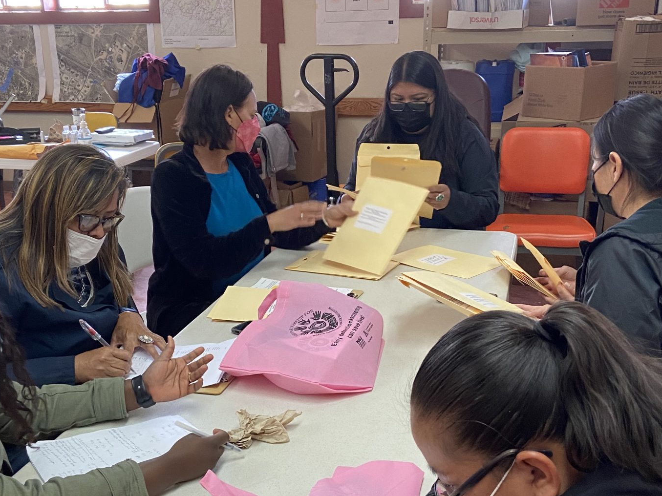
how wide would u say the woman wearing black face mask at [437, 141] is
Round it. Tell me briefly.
Maybe 0.4 m.

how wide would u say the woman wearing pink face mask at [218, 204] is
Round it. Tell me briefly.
Maybe 0.4 m.

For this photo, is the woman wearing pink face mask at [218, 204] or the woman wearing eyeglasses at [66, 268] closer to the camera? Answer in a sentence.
The woman wearing eyeglasses sits closer.

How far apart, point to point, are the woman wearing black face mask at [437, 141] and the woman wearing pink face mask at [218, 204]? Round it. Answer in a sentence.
They're about 0.7 m apart.

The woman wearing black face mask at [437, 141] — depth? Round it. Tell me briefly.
About 2.9 m from the camera.

